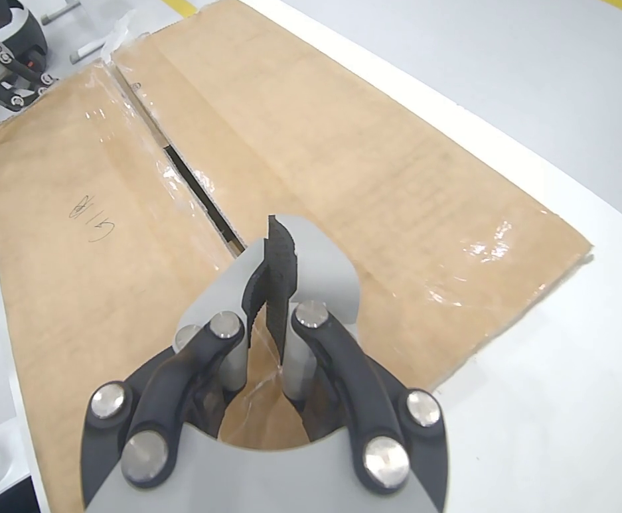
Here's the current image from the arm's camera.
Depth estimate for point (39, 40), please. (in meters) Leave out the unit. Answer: 1.43
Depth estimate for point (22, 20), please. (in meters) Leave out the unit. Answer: 1.32
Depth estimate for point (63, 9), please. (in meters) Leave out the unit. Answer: 1.74
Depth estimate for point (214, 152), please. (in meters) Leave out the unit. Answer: 0.17
